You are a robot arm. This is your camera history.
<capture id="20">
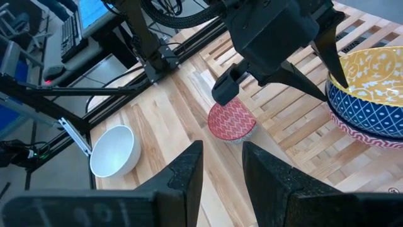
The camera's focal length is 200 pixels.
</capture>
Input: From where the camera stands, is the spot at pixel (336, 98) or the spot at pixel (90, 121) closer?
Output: Going with the spot at pixel (336, 98).
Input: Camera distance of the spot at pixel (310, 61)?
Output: Depth: 0.335 meters.
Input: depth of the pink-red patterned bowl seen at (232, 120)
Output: It's roughly 0.492 meters from the lens.
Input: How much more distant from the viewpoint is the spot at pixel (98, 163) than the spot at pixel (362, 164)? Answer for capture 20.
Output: About 0.331 meters further away.
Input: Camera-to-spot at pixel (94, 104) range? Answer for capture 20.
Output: I'd say 0.814 meters.
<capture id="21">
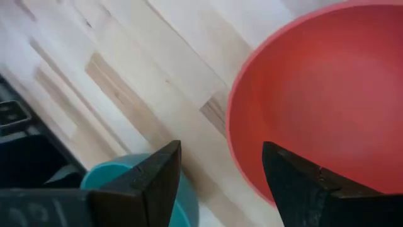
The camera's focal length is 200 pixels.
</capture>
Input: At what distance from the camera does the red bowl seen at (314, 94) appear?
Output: About 0.168 meters.
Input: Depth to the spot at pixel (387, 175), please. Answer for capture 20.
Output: Around 0.224 meters.
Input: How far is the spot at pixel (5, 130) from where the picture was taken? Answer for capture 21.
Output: Somewhere near 0.313 meters.
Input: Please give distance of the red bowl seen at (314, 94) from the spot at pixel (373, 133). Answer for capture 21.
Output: About 0.054 meters, straight-line.
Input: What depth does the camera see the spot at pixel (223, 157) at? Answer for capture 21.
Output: The spot at pixel (223, 157) sits about 0.235 meters away.
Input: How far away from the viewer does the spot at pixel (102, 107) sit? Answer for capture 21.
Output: About 0.285 meters.
